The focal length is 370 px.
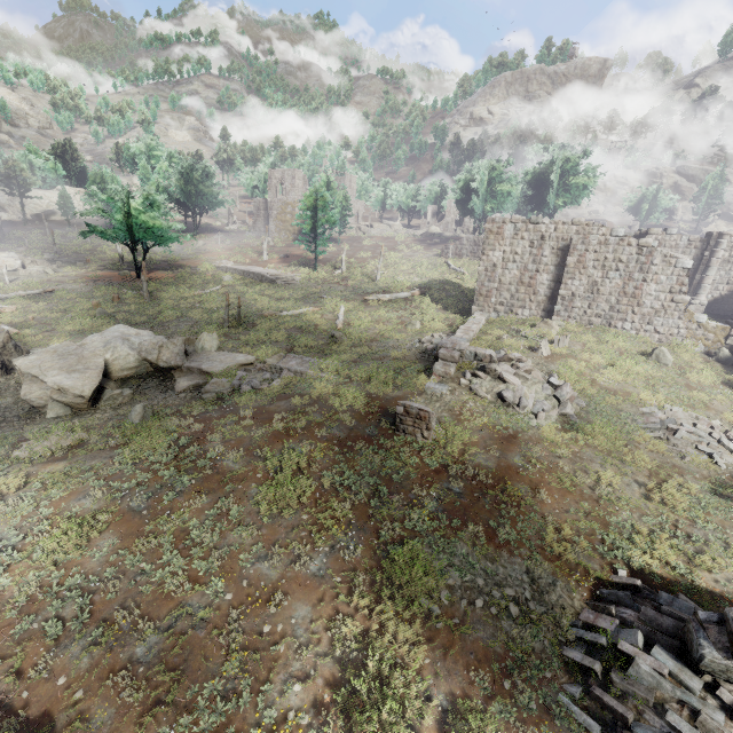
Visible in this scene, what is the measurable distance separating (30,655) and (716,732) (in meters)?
11.8

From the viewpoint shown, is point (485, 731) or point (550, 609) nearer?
point (485, 731)

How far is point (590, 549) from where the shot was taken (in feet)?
30.6

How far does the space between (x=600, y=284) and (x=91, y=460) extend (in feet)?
85.9

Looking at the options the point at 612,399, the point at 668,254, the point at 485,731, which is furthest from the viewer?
the point at 668,254

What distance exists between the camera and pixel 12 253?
144 ft

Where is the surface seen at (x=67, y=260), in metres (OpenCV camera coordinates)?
(-40.35, -14.27, 49.38)

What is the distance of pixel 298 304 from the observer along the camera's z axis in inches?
1193

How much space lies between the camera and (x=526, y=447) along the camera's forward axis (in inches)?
498

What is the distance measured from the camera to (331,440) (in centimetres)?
1239

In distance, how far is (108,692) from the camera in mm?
6332

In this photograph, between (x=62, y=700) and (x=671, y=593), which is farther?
(x=671, y=593)

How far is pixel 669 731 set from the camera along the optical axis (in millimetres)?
6031

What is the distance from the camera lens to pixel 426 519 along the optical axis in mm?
9758

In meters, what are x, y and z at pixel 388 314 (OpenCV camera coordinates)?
(1.63, -3.81, 26.80)

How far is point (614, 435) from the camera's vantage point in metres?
13.2

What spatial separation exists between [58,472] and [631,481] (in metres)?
17.3

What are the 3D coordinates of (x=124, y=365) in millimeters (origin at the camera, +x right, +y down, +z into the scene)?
(-11876, -28, 17969)

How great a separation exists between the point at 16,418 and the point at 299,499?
13.3 m

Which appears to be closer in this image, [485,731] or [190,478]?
[485,731]

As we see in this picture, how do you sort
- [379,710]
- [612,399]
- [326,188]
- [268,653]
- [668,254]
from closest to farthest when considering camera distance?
[379,710], [268,653], [612,399], [668,254], [326,188]

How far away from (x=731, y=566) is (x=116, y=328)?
27.6 metres

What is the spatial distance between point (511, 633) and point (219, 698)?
567cm
